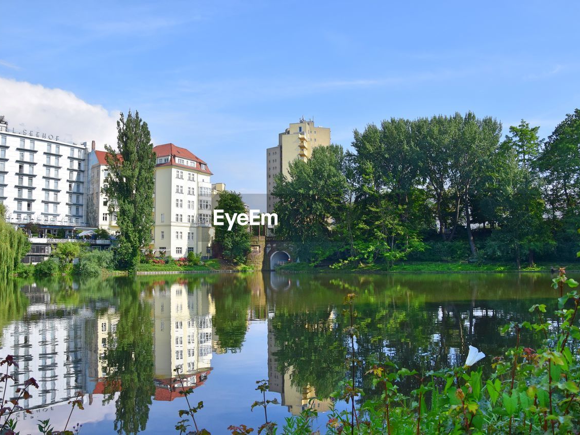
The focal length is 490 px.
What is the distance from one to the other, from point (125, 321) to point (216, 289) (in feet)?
45.1

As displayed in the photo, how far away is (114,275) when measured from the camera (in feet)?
147

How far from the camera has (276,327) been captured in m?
13.6

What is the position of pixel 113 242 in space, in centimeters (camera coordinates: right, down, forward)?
(-1932, 274, 5368)

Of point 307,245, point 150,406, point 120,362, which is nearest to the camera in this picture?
point 150,406

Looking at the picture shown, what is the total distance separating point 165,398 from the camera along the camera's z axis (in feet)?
23.5

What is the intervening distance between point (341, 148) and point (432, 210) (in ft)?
38.3

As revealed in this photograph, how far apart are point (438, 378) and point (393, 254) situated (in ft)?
129

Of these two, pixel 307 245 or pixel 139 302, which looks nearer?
pixel 139 302

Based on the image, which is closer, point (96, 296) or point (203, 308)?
point (203, 308)

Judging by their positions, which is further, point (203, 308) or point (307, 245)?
point (307, 245)

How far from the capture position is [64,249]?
1773 inches

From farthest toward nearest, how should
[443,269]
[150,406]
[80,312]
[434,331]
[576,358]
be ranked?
[443,269]
[80,312]
[434,331]
[150,406]
[576,358]

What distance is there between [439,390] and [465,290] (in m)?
17.4

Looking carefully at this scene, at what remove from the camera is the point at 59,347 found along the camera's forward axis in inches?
432

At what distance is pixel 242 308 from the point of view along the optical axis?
1862 centimetres

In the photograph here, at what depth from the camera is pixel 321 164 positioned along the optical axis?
163ft

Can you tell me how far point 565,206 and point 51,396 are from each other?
47.5 metres

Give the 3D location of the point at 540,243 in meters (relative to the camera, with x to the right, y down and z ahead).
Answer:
(21.18, 2.20, 40.99)

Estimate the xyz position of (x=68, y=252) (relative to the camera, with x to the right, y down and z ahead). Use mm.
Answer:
(-20302, 3177, 44907)

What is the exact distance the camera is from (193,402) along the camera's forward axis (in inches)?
278

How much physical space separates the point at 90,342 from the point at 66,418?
539 cm

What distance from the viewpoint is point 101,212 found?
66.5 metres
